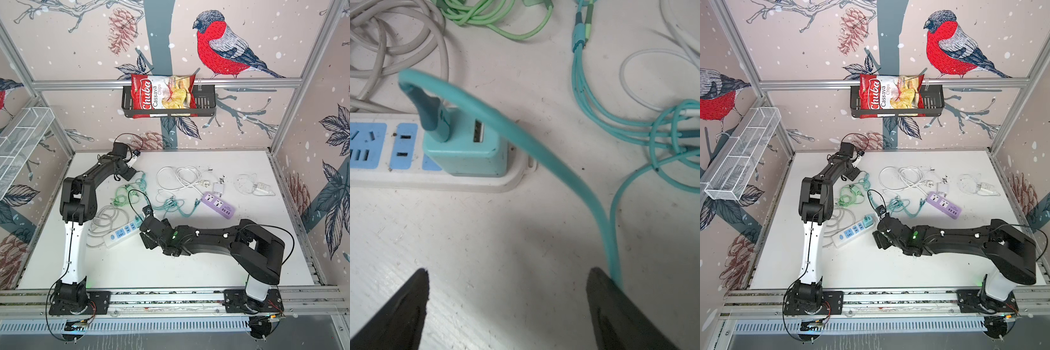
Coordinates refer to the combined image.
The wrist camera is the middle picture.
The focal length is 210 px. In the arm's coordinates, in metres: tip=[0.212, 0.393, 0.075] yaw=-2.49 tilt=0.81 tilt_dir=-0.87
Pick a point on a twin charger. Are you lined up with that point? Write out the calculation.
Twin charger: pixel (467, 153)
Going straight down, the gripper lands at: (512, 261)
Error right in the picture ~ -0.018 m
Error up in the picture ~ 0.052 m
Picture right, in the arm's axes = (cos(yaw), sin(yaw)) = (cos(-2.49), sin(-2.49)) = (-0.795, -0.606)
Picture up, in the arm's axes = (-sin(yaw), cos(yaw)) = (0.606, -0.795)
Move = error right * picture right + error up * picture up = -0.018 * (-0.795, -0.606) + 0.052 * (0.606, -0.795) = (0.046, -0.030) m
Goal = tip + move = (0.212, 0.393) + (0.046, -0.030) = (0.258, 0.363) m
Distance to move = sqrt(0.046**2 + (-0.030)**2) = 0.055 m
Lined up (within 0.02 m)? 0.055 >= 0.02, so no
